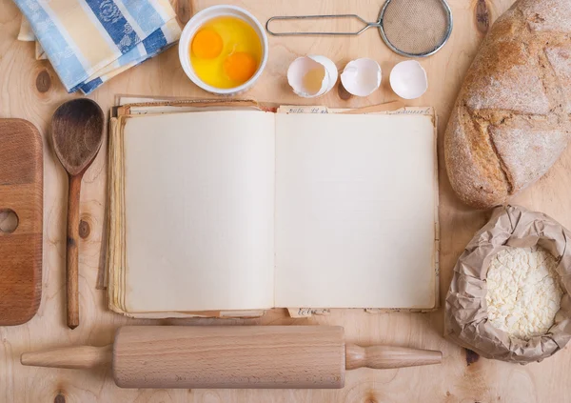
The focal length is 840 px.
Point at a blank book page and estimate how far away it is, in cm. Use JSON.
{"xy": [199, 211], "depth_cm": 86.9}
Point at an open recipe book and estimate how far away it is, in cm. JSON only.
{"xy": [271, 211], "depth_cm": 88.0}
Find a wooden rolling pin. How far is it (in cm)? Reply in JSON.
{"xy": [232, 357], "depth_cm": 84.2}
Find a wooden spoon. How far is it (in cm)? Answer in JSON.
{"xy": [76, 161], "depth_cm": 88.4}
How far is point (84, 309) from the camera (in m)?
0.89
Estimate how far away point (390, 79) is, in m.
0.89
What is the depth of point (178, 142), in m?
0.88
